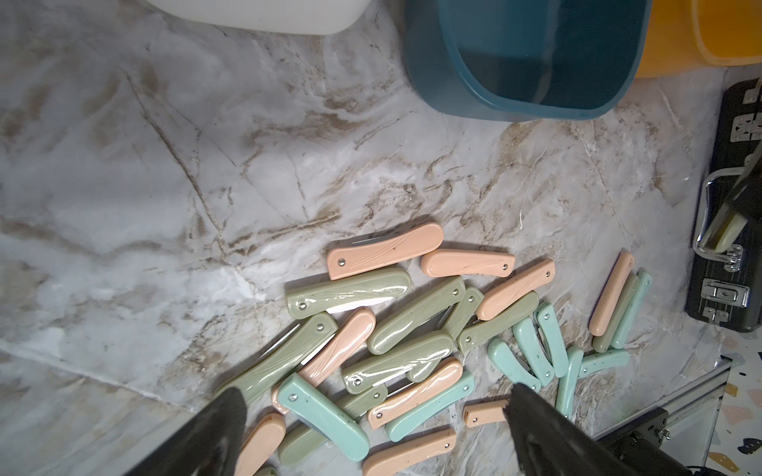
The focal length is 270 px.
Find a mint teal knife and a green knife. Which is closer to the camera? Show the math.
Mint teal knife: pixel (644, 285), depth: about 33.7 cm
Green knife: pixel (310, 405), depth: about 19.8 cm
Depths: 19.8 < 33.7
Closer to the camera: green knife
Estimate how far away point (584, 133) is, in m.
0.268
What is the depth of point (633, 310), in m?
0.339
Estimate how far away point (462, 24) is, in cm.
20.2
